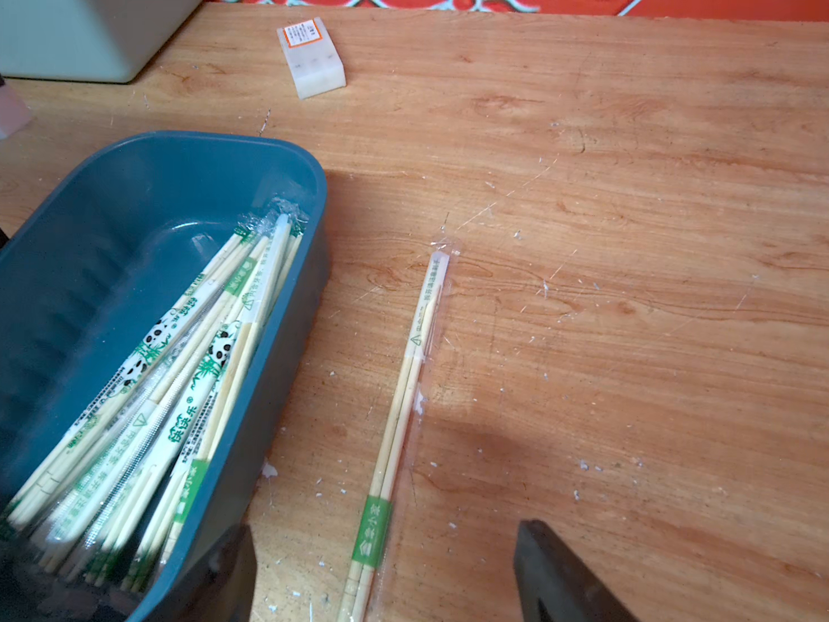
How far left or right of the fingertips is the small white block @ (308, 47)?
Roughly 7.9 cm to the left for the small white block @ (308, 47).
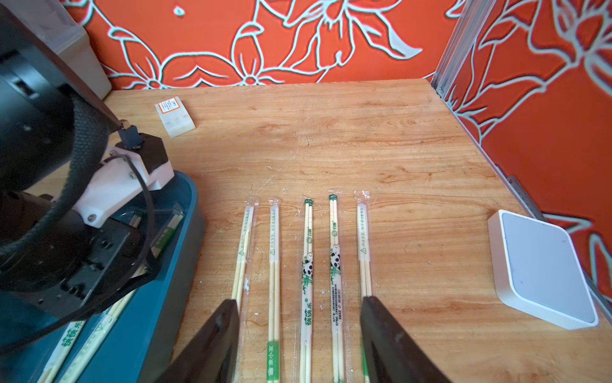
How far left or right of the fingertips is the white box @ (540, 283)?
Roughly 24.3 cm to the right for the white box @ (540, 283).
